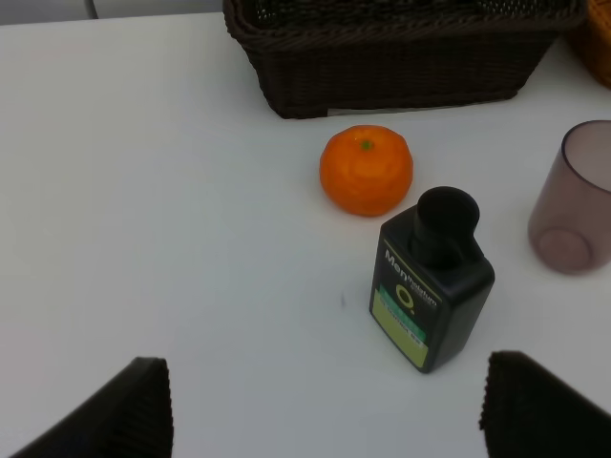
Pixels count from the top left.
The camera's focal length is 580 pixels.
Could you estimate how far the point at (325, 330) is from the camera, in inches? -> 16.0 in
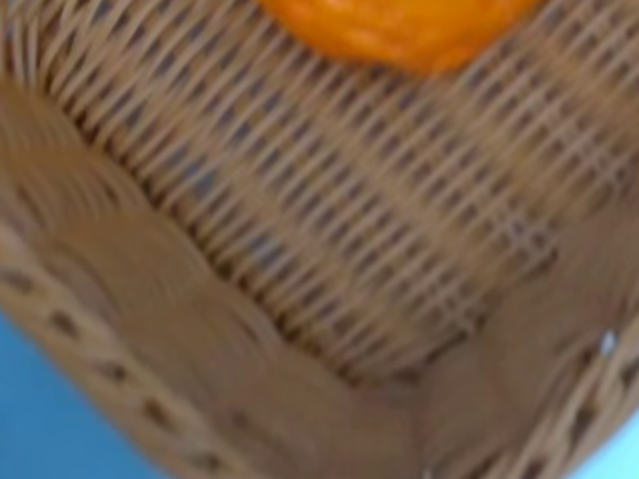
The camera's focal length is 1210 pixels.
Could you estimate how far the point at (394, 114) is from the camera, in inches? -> 11.1 in
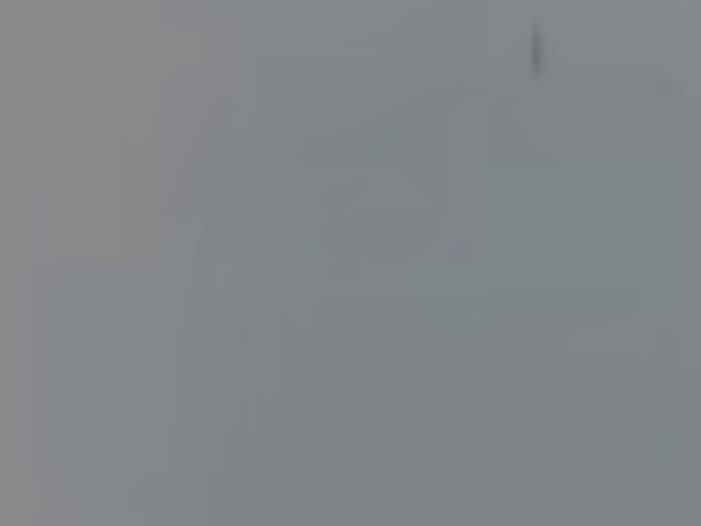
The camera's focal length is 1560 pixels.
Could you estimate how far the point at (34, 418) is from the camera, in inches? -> 14.5 in
